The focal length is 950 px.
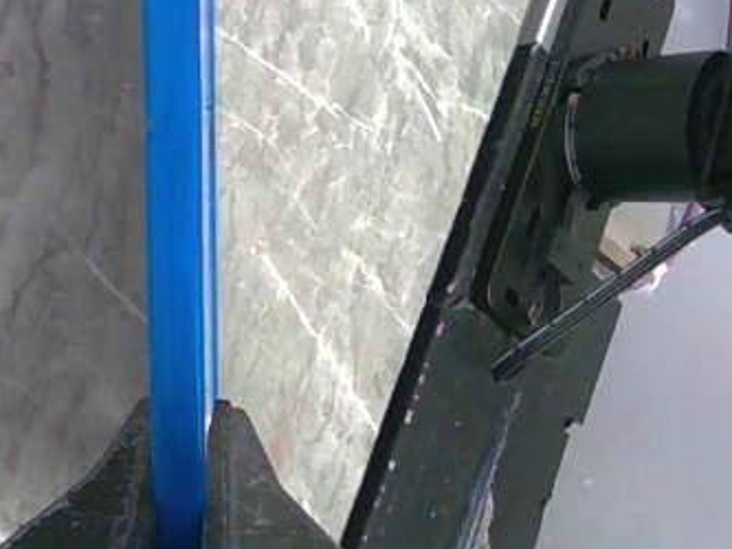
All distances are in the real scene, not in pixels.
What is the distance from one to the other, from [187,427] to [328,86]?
0.255 metres

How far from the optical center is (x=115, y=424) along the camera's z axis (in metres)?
0.284

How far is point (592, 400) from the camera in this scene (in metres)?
0.487

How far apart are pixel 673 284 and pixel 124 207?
35.0cm

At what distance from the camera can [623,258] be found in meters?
0.491

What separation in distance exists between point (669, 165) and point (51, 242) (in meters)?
0.256

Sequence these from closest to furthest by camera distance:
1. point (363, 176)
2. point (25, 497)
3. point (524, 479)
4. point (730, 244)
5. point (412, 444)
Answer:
point (25, 497) < point (363, 176) < point (412, 444) < point (524, 479) < point (730, 244)

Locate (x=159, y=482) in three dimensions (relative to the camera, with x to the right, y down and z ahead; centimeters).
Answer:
(-2.3, 2.3, 10.2)

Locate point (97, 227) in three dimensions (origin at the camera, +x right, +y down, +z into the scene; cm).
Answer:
(-8.0, -1.4, 27.6)

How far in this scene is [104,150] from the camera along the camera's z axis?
0.907ft

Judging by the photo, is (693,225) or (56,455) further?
(693,225)

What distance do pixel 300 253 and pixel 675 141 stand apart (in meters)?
0.164

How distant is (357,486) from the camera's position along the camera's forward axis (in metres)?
0.367

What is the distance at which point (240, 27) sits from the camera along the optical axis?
311mm

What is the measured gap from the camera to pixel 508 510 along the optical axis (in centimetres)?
43.5

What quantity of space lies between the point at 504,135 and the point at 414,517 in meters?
0.165

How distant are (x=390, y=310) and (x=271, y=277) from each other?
6.4 cm

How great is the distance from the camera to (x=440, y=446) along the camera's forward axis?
400 mm

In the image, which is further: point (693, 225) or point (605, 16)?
point (605, 16)

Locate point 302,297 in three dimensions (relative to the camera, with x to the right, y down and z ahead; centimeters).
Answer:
(-2.4, 0.8, 34.0)

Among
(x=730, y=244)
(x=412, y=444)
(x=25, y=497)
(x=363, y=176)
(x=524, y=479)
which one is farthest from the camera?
(x=730, y=244)

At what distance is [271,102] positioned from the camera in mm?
323

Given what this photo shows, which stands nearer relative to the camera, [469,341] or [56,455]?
[56,455]
